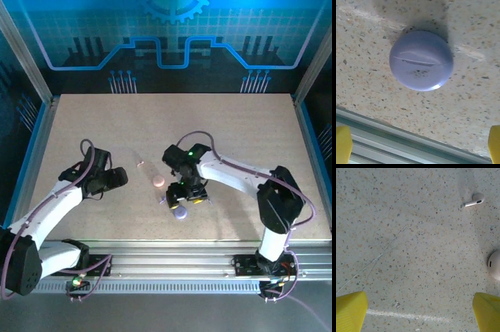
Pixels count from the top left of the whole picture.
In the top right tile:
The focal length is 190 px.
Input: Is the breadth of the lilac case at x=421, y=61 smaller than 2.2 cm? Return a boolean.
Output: false
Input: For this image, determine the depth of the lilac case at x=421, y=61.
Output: Roughly 13.5 cm.
